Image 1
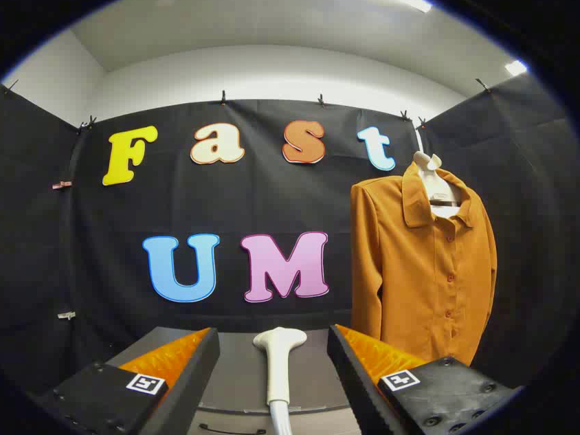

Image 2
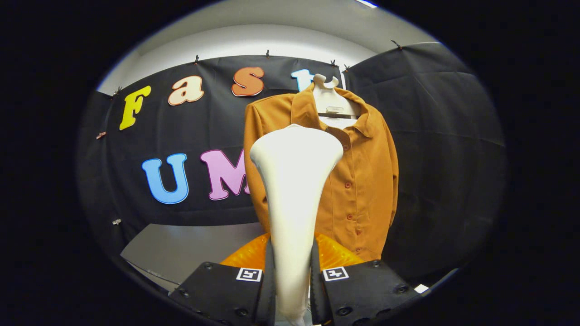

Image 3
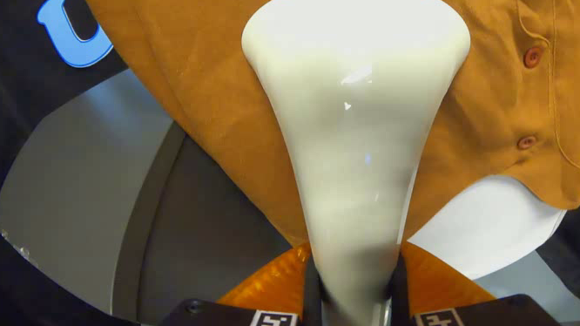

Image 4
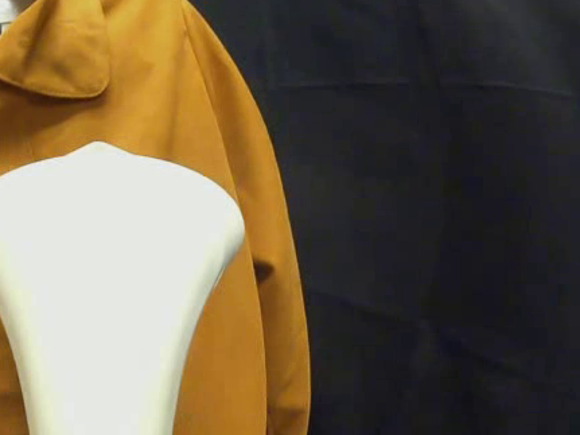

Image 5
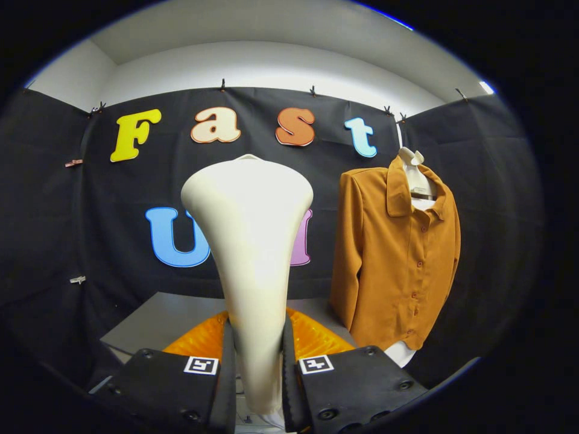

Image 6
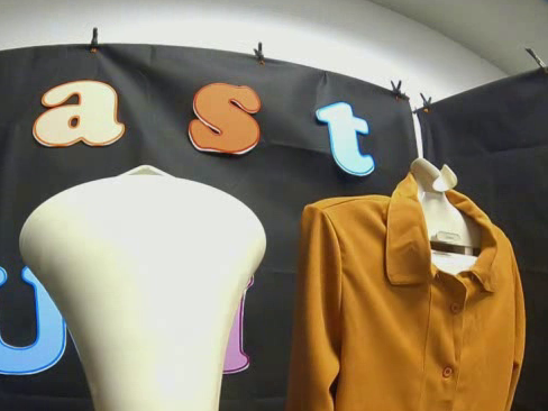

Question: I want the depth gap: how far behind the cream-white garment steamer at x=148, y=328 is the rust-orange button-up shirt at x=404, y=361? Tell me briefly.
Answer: The rust-orange button-up shirt at x=404, y=361 is farther by 319 millimeters.

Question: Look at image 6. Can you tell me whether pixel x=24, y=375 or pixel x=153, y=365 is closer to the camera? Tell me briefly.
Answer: Pixel x=153, y=365 is in front.

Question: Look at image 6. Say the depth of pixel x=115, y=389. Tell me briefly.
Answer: It's roughly 82 millimeters from the lens.

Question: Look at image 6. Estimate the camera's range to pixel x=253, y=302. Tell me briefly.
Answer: The depth is 901 millimeters.

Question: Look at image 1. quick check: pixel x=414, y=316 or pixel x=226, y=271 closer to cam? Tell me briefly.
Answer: Pixel x=414, y=316 sits closer.

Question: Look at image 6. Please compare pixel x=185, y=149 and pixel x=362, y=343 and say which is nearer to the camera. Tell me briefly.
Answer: That would be pixel x=362, y=343.

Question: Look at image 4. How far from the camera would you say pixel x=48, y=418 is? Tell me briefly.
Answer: Maybe 85 millimeters.

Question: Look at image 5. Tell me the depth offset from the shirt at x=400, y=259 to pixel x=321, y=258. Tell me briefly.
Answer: 538 millimeters behind.

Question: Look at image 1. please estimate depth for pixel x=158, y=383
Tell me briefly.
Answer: Close to 53 millimeters.

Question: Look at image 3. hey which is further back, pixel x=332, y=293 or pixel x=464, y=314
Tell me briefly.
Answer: Pixel x=332, y=293, it's more distant.

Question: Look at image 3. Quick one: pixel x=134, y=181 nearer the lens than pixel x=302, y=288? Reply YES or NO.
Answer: NO

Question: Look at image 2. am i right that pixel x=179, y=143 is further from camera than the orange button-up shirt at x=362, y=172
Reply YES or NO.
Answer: YES

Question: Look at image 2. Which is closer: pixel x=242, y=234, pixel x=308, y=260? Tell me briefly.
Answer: It's pixel x=308, y=260.

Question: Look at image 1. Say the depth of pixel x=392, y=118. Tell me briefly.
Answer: Depth: 1186 millimeters.

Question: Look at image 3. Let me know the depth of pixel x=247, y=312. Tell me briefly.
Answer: Its depth is about 80 millimeters.

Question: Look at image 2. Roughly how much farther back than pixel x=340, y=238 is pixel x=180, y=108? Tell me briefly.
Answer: By about 258 millimeters.

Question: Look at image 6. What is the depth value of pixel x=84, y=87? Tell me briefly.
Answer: About 865 millimeters.

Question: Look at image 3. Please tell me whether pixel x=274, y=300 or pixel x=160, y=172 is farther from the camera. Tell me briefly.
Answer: It's pixel x=160, y=172.

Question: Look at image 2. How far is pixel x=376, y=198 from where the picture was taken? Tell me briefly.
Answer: Approximately 368 millimeters.

